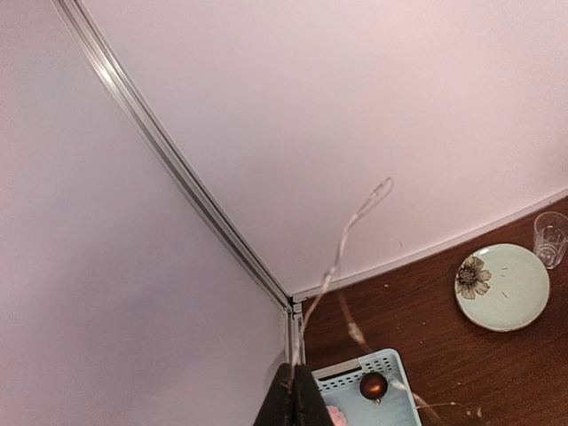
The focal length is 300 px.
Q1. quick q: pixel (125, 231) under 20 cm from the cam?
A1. No

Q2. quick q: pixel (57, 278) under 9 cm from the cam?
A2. No

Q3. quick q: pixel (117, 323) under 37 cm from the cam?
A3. Yes

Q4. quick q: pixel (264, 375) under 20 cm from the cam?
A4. No

